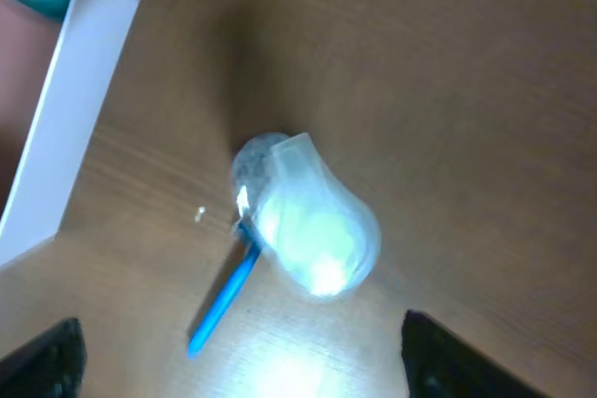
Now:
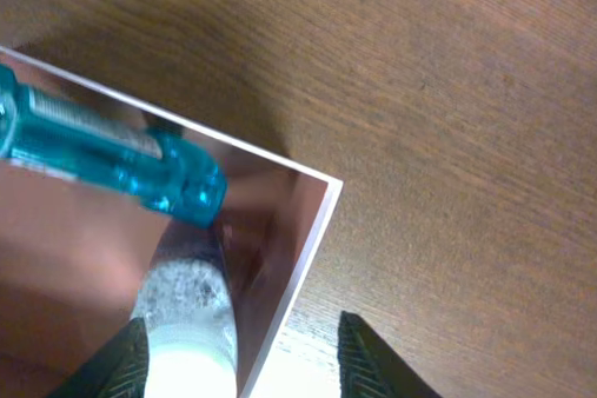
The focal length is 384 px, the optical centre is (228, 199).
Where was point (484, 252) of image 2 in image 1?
[328, 69]
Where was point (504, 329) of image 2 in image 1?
[357, 150]
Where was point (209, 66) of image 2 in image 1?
out of view
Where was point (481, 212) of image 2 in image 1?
[320, 27]
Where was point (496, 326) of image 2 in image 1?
[348, 148]
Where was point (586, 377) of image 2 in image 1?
[447, 203]
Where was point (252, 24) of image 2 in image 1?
out of view
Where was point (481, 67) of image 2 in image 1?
out of view
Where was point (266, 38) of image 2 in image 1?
out of view
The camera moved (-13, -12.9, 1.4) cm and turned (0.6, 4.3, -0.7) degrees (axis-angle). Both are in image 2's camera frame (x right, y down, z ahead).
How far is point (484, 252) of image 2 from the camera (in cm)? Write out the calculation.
In image 1: (328, 69)
Lens distortion: small
Without the rotation = (328, 69) rotated by (-0.6, -4.3, 0.7) degrees = (299, 77)
Disparity in x = 299 − 484 = -185 px
Pixels from centre = 299 − 228 = 71 px
Depth = (focal length × move right − pixels from centre × move ahead) ÷ disparity = (384 × (-13) − 71 × 1.4) ÷ (-185) = (-4992 − 99.4) ÷ (-185) = -5091.4 ÷ (-185) = 27.5 cm
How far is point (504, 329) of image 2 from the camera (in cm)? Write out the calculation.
In image 1: (357, 150)
Lens distortion: small
Without the rotation = (357, 150) rotated by (-0.6, -4.3, 0.7) degrees = (326, 156)
Disparity in x = 326 − 504 = -178 px
Pixels from centre = 326 − 228 = 98 px
Depth = (focal length × move right − pixels from centre × move ahead) ÷ disparity = (384 × (-13) − 98 × 1.4) ÷ (-178) = (-4992 − 137.2) ÷ (-178) = -5129.2 ÷ (-178) = 28.8 cm
